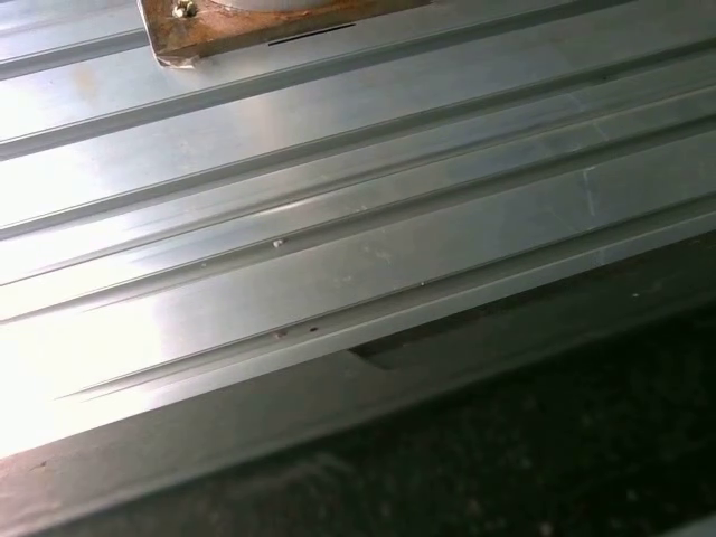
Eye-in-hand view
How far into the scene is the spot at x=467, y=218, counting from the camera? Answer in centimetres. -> About 21.5 centimetres
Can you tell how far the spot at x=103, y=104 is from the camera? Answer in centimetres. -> About 20.8 centimetres
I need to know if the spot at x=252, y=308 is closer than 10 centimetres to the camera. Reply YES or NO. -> NO
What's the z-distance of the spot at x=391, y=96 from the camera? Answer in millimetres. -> About 220 millimetres
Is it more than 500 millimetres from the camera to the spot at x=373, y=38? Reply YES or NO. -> NO
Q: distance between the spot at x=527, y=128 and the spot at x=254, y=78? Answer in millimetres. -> About 138 millimetres
